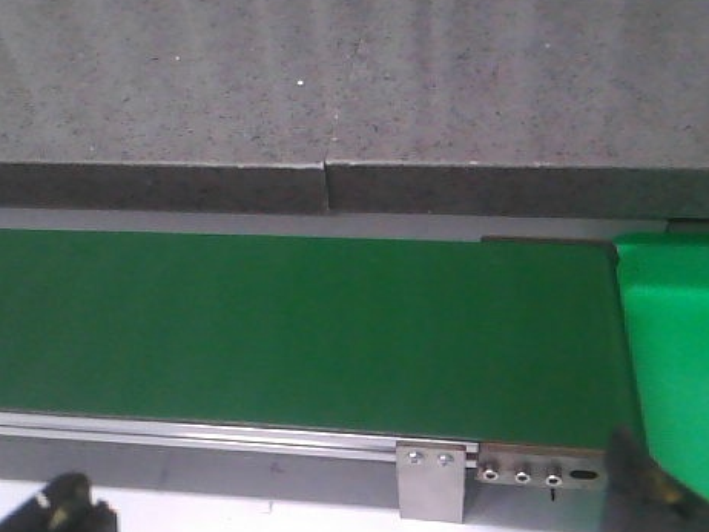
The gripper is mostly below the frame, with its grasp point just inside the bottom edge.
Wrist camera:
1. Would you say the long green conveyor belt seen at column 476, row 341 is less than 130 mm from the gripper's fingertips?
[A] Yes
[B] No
[B]
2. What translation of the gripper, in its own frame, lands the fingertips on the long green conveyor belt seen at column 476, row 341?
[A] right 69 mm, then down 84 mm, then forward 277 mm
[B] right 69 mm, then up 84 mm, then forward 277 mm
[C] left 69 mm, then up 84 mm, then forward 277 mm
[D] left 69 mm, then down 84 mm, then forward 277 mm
[A]
